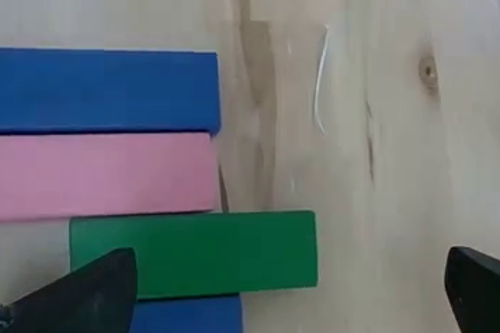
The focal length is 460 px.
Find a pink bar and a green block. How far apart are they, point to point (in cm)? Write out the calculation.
Pink bar: at (28, 176), depth ≈ 12.9 cm
Green block: at (235, 252), depth ≈ 13.9 cm
Gap in the image plane ≈ 6.2 cm
Depth gap = 13.9 − 12.9 = 1.0 cm
Straight-line distance = √(gap in the image plane² + depth gap²) = √(6.2² + 1.0²) = 6.3 cm
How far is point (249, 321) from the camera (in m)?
0.152
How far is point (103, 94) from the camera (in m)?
0.135
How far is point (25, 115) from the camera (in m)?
0.130
